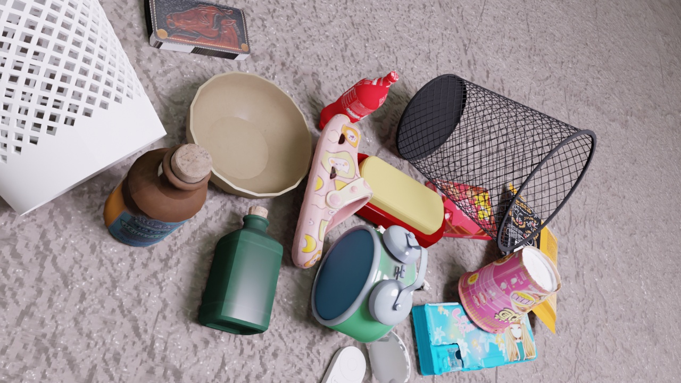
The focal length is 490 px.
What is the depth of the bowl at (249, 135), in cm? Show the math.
Endpoints: (249, 73), (249, 197)
Physical size ~ 14.4 cm
Size in the image = 197 - 73 = 124 px
Depth = focal length * physical size / size in the image = 490 * 14.4 / 124 = 56.9 cm
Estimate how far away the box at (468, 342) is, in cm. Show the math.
Endpoints: (416, 341), (530, 326)
Physical size ~ 16.7 cm
Size in the image = sqrt((530 - 416)**2 + (341 - 326)**2) = 115 px
Depth = focal length * physical size / size in the image = 490 * 16.7 / 115 = 71.2 cm
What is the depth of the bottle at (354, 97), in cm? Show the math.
Endpoints: (320, 129), (395, 71)
Physical size ~ 12.3 cm
Size in the image = sqrt((395 - 320)**2 + (129 - 71)**2) = 95 px
Depth = focal length * physical size / size in the image = 490 * 12.3 / 95 = 63.4 cm
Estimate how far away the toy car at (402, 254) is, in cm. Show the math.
Endpoints: (394, 225), (416, 289)
Physical size ~ 9.2 cm
Size in the image = sqrt((416 - 394)**2 + (289 - 225)**2) = 68 px
Depth = focal length * physical size / size in the image = 490 * 9.2 / 68 = 66.3 cm
